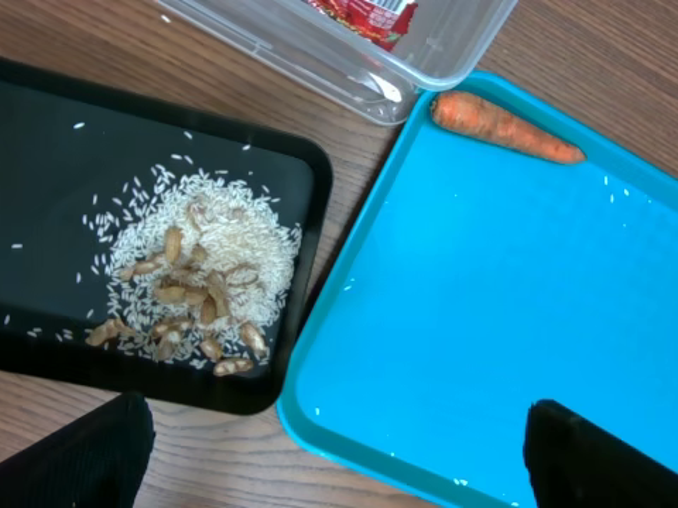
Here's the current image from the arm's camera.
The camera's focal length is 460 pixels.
Estimate depth: point (674, 146). I need it in cm. 35.6 cm.
depth from camera for point (332, 258)
I need it in cm. 33.8 cm.
I'm wondering how far point (10, 270) is from point (30, 304). I need it in cm. 2.6 cm.
i need the depth for point (359, 250)
I need it in cm. 33.6 cm.
Please compute the straight-line distance between point (538, 223) and point (646, 133). I need it in cm. 11.1 cm.
70 cm — is point (30, 304) closer than that to the camera? Yep.
Taking depth into account, what's the distance between point (359, 250) and point (674, 146)? I need it in cm. 26.2 cm.
